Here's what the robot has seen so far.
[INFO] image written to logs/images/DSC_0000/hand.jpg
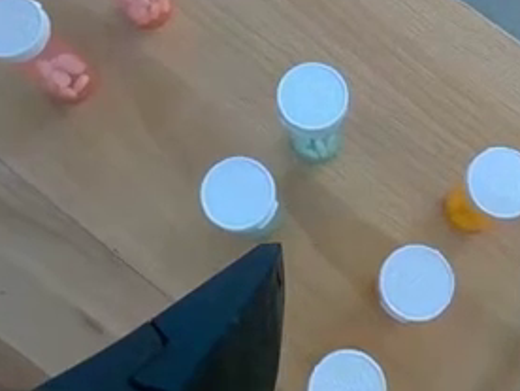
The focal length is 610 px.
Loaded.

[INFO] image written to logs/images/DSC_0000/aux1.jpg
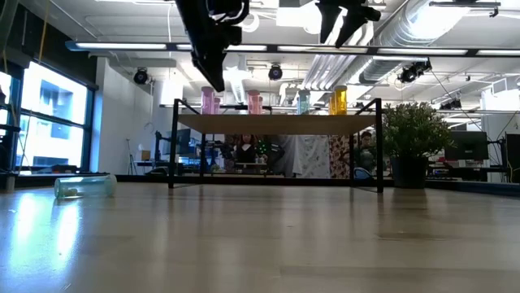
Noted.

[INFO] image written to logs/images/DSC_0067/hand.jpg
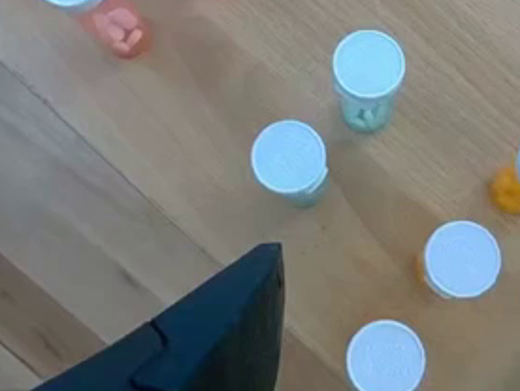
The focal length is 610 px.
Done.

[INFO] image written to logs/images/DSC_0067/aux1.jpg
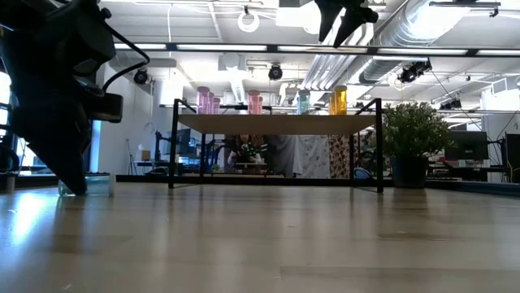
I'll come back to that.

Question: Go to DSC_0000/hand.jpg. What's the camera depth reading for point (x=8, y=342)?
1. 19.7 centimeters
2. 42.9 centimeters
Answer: 2

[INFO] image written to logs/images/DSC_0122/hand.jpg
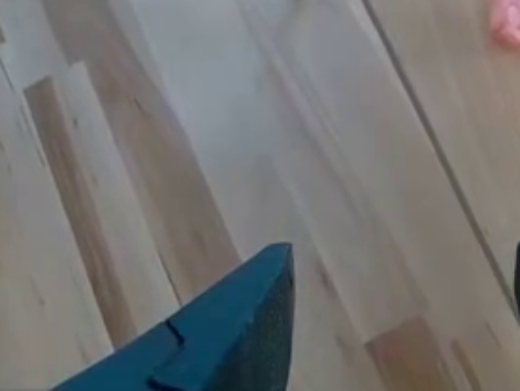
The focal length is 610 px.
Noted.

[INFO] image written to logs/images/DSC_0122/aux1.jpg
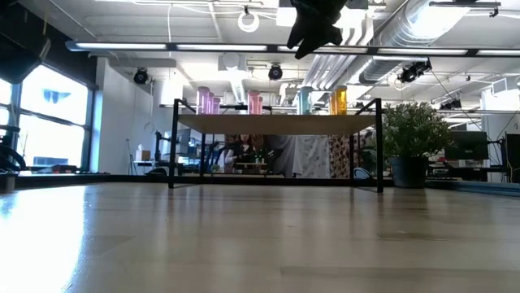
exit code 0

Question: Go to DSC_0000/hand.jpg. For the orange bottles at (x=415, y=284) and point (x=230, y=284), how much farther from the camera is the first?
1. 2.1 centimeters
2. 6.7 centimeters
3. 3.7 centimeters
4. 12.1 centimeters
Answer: 4

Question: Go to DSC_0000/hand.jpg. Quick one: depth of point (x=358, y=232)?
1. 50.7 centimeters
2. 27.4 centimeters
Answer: 2

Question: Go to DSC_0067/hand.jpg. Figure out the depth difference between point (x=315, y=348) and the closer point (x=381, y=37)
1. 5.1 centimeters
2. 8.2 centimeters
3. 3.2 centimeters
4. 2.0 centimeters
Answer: 1

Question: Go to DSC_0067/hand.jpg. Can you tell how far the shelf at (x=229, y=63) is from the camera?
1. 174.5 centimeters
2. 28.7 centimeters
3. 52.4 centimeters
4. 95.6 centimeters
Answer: 2

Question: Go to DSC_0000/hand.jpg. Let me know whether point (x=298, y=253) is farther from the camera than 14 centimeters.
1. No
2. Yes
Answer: 2

